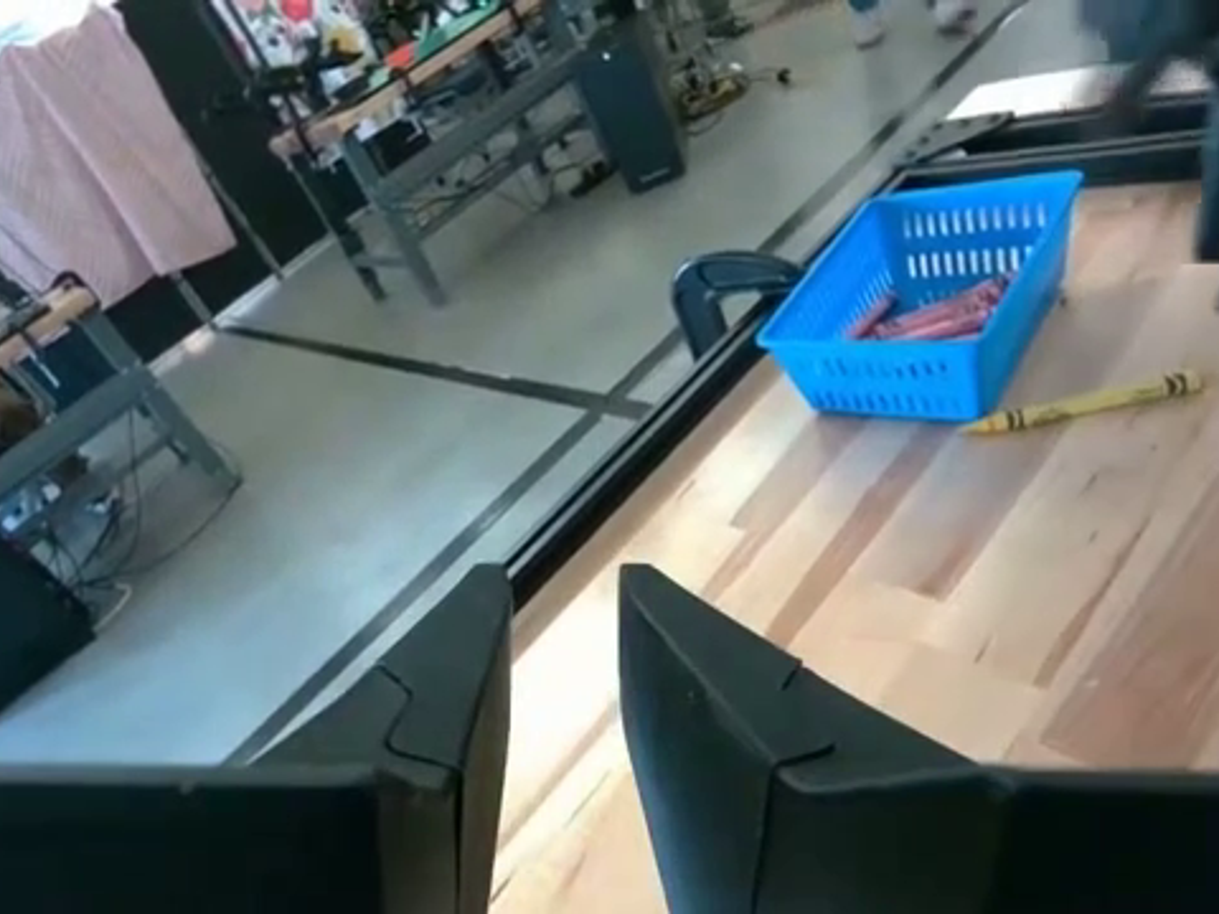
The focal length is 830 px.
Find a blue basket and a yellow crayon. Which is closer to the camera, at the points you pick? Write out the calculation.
Blue basket: at (928, 242), depth ≈ 48.3 cm
Yellow crayon: at (1012, 420), depth ≈ 38.2 cm
Comparison: 38.2 < 48.3
Answer: yellow crayon
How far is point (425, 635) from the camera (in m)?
0.08
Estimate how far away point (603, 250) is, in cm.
316.2
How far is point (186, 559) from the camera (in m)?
2.74
